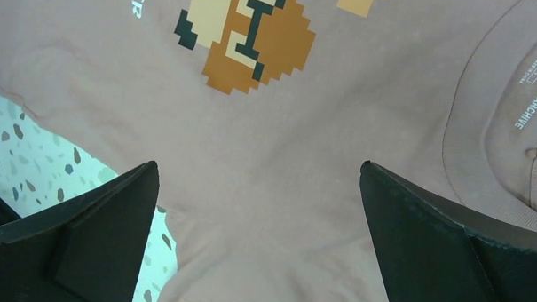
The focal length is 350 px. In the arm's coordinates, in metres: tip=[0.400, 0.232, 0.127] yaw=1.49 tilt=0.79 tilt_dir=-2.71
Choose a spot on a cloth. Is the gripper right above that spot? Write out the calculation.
Cloth: at (259, 51)
Where the gripper would land: (330, 121)
Error right in the image ≈ -0.055 m
Error up in the image ≈ 0.049 m
Image right, in the arm's axes = (cos(yaw), sin(yaw)) = (cos(1.49), sin(1.49)) = (0.081, 0.997)
Image up, in the arm's axes = (-sin(yaw), cos(yaw)) = (-0.997, 0.081)
Move = error right × image right + error up × image up = -0.055 × (0.081, 0.997) + 0.049 × (-0.997, 0.081) = (-0.053, -0.051) m
New position = tip + move = (0.400, 0.232) + (-0.053, -0.051) = (0.347, 0.181) m
Distance to move = √((-0.053)² + (-0.051)²) = 0.074 m
Lined up (within 0.02 m)? 0.074 ≥ 0.02, so no
